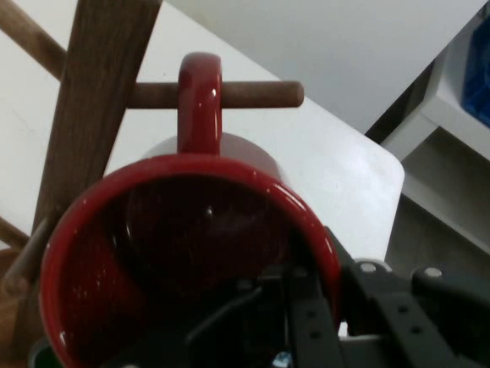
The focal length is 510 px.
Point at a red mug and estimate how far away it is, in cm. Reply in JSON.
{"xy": [173, 225], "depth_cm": 22.3}
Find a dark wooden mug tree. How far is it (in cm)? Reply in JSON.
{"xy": [100, 64], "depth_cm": 15.8}
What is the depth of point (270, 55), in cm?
111.0
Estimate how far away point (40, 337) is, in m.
0.318
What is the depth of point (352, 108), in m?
1.158
